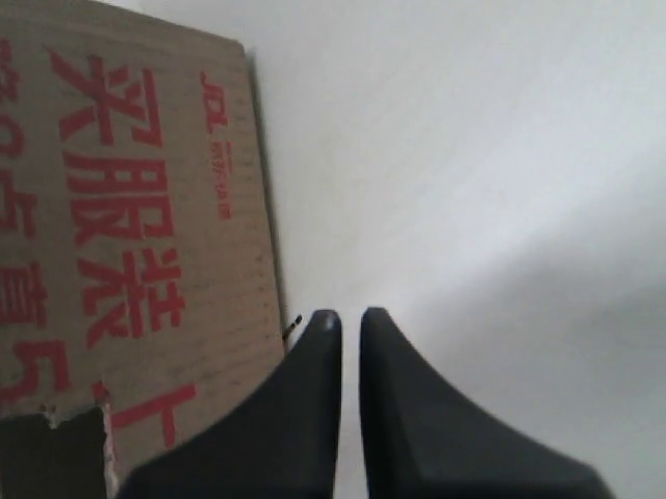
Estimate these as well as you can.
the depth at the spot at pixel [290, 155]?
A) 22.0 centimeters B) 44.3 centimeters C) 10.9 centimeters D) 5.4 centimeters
A) 22.0 centimeters
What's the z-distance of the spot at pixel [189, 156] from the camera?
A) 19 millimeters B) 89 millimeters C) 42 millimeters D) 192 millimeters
D) 192 millimeters
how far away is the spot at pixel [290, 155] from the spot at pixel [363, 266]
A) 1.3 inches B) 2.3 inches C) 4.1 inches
B) 2.3 inches
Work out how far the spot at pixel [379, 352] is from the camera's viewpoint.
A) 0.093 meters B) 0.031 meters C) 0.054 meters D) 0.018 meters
A) 0.093 meters
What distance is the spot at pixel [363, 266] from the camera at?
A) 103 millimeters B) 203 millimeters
B) 203 millimeters
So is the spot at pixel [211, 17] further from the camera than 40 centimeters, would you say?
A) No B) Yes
A) No
